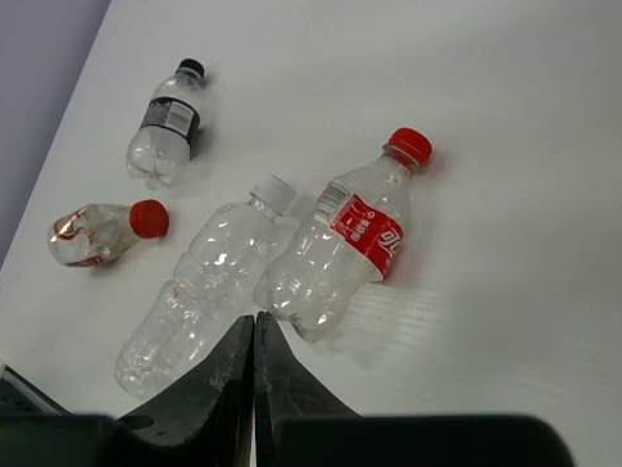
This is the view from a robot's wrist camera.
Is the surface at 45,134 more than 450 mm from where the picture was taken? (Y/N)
Y

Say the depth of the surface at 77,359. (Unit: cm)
approx. 54.1 cm

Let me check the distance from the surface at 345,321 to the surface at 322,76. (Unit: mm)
approx. 227 mm

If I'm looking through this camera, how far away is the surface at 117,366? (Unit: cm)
approx. 41.3 cm

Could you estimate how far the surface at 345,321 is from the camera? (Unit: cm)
approx. 36.0 cm

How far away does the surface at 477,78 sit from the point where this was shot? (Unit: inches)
approx. 14.4 in

